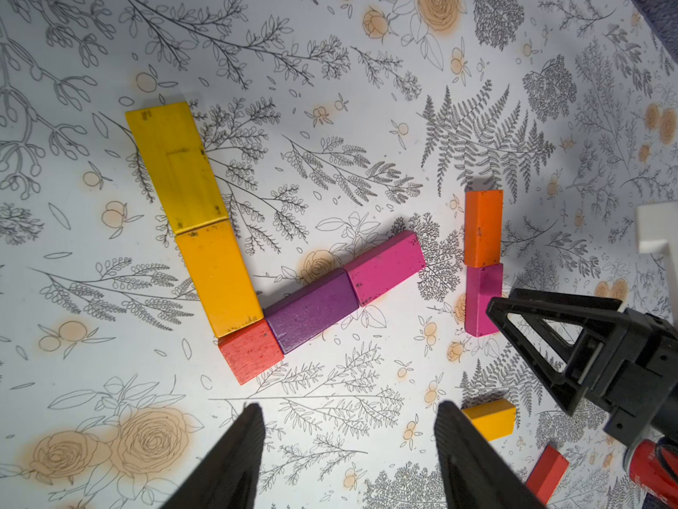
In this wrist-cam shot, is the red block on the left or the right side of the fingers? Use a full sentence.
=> To grasp the red block, the jaws have to slide left.
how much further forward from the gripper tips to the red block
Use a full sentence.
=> The remaining forward travel before the fingers are even with the red block is 2.8 inches.
